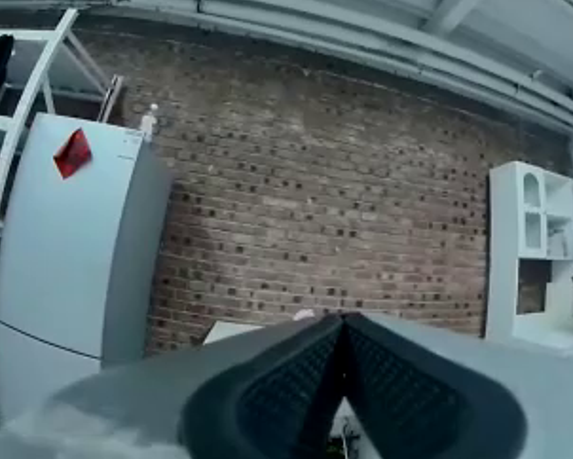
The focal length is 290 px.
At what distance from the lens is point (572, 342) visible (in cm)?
114.2

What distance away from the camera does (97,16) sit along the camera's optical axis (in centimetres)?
152.7

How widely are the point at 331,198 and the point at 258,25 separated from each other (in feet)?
3.73

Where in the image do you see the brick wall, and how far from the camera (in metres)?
[327,190], 1.626 metres

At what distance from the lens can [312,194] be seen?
5.309 ft

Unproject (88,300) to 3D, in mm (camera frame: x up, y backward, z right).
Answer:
(-267, -930, -680)

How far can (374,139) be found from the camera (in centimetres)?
166.9

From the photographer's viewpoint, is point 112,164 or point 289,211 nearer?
point 112,164

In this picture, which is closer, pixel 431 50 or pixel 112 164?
pixel 112 164

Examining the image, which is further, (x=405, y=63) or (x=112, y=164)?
(x=405, y=63)

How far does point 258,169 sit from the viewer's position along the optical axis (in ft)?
5.23

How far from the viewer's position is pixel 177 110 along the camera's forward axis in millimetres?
1564

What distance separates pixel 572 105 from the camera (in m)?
1.40

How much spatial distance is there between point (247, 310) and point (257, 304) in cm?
5.8

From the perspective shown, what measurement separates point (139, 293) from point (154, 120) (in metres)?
0.77

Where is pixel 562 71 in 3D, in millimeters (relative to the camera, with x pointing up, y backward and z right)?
(1226, -1483, 2315)

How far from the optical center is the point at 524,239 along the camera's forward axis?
141.7cm

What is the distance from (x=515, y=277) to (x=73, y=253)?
2163mm
